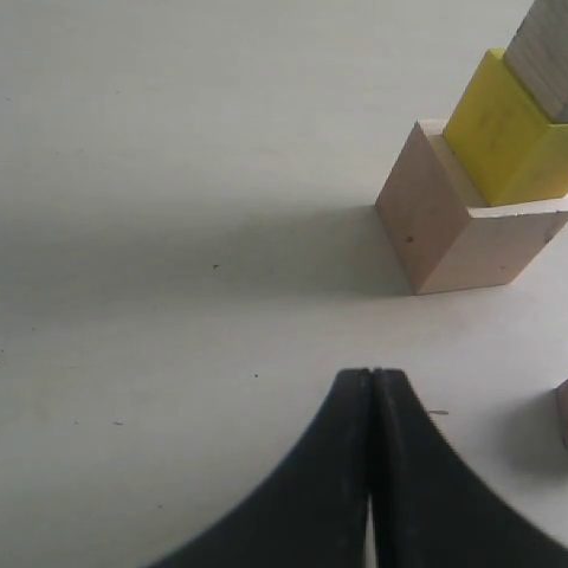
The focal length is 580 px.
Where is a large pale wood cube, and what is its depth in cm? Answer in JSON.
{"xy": [456, 243], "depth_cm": 33.2}
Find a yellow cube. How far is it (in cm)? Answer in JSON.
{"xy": [521, 159], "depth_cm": 29.9}
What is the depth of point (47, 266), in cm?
30.2
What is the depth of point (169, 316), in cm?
30.7
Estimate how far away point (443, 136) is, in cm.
34.9
